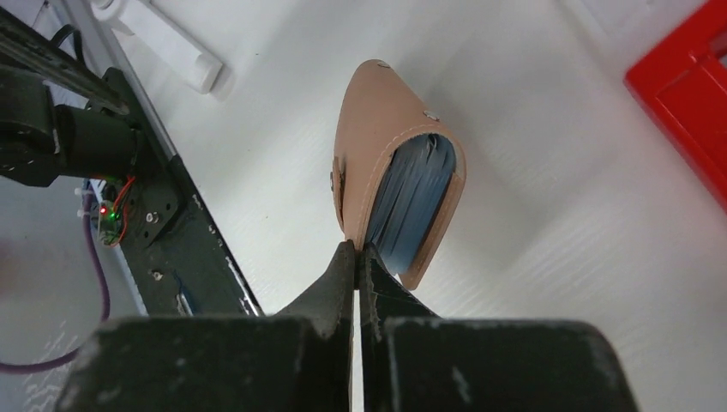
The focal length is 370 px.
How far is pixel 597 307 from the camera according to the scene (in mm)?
182

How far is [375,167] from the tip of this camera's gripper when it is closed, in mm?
42

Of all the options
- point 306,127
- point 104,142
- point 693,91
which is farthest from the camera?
point 104,142

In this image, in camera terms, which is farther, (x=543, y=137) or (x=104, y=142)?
(x=104, y=142)

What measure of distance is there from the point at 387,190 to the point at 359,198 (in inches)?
0.63

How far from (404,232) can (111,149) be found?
30.8 cm

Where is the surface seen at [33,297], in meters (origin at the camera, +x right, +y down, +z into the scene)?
(-0.412, 0.113, 0.462)

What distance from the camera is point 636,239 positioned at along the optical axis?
17.6 centimetres

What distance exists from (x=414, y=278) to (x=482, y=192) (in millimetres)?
84

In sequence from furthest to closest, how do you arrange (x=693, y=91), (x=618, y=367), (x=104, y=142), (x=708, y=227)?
1. (x=104, y=142)
2. (x=708, y=227)
3. (x=693, y=91)
4. (x=618, y=367)

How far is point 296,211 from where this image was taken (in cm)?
27.5

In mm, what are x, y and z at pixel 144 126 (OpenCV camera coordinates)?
(-211, -78, 357)

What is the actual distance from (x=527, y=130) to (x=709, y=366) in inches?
5.27

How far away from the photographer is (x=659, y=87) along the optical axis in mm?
146

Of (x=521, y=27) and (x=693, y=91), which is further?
(x=521, y=27)

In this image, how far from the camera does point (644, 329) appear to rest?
0.568 feet

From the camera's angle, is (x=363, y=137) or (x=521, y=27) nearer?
(x=363, y=137)

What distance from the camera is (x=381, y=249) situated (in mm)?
152

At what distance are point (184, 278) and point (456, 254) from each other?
0.790 ft

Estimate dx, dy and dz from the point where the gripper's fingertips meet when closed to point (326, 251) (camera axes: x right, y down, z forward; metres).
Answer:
(-0.023, 0.015, 0.111)

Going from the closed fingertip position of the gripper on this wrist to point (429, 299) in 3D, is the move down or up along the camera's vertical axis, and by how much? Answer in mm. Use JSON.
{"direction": "down", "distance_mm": 39}

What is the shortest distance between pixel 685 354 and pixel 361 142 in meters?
0.17

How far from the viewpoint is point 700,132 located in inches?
5.50

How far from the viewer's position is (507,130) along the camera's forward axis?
8.16 inches

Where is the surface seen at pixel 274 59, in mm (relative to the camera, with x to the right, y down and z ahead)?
(-69, -117, 293)

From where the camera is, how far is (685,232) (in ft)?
0.55

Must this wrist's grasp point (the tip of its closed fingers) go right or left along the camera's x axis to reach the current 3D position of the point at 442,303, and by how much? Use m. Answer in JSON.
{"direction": "right", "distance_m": 0.050}
